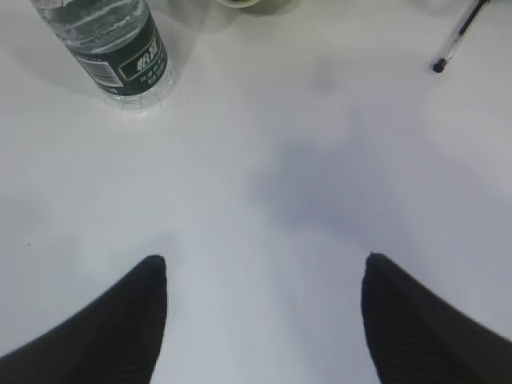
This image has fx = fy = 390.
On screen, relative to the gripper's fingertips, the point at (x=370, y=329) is lower.
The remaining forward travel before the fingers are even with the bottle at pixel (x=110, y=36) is 0.14 m.
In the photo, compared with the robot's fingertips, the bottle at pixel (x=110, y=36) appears higher.
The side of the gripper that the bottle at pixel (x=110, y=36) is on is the left.
